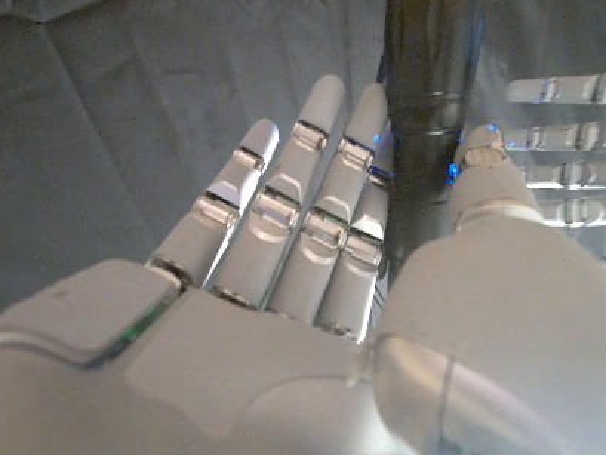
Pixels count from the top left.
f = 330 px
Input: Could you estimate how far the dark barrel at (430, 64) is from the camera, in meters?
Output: Looks like 0.105 m.
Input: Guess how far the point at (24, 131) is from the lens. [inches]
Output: 18.0 in or so.
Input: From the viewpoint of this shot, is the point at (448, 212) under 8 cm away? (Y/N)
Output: N
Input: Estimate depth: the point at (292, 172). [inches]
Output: Approximately 4.5 in.
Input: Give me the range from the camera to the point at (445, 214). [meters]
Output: 0.120 m from the camera.
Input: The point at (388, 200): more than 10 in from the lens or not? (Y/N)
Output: N
